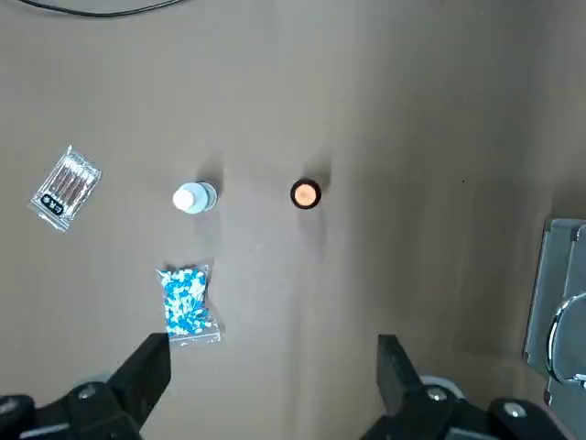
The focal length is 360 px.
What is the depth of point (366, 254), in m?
0.585
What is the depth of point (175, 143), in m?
0.581
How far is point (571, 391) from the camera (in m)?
0.427
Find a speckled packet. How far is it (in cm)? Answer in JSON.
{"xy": [66, 190], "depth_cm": 59.9}
